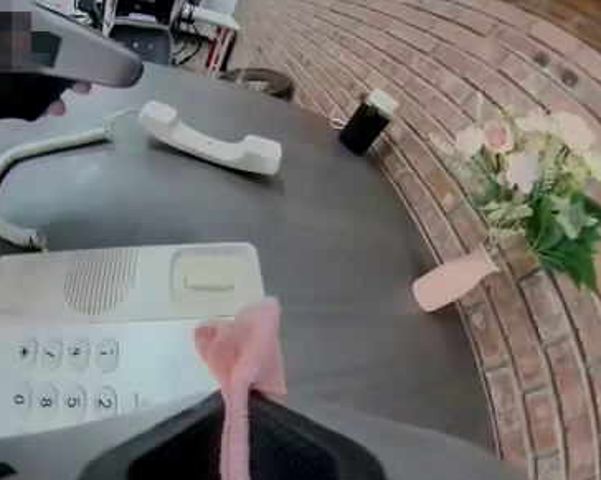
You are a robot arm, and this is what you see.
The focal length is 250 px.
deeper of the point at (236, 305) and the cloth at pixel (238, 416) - The point at (236, 305)
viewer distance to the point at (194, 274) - 0.15 m
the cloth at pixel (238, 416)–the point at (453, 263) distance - 0.39 m
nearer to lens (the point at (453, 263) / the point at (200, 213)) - The point at (200, 213)
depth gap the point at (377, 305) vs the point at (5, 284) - 0.24 m
